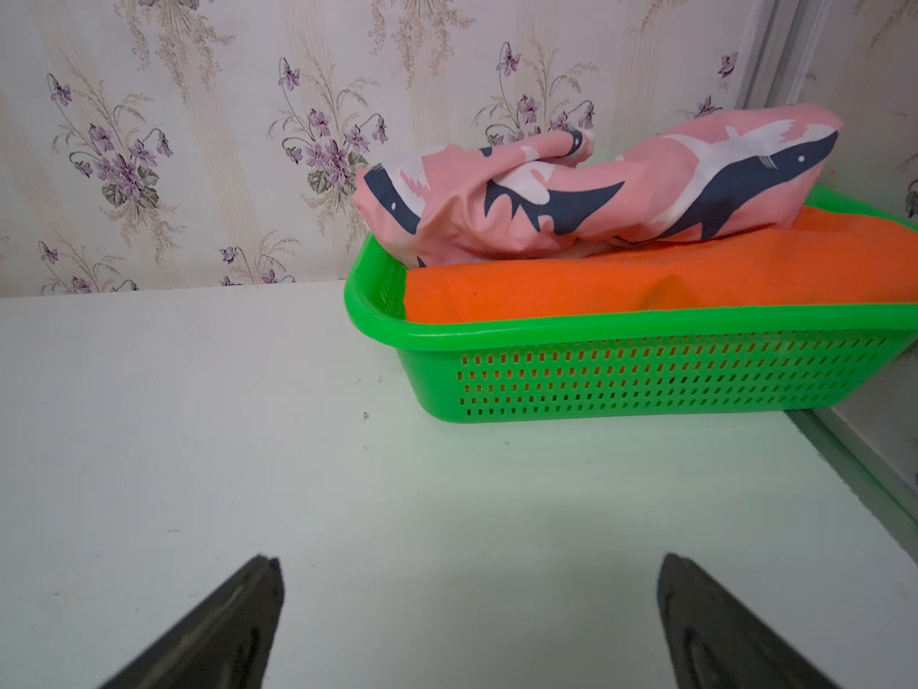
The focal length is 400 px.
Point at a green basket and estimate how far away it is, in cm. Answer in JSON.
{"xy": [791, 356], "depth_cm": 22.6}
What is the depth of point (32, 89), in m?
0.395
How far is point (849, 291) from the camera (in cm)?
22.2
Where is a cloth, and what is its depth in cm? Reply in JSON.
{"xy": [724, 175], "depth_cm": 26.0}
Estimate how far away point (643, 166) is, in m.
0.255
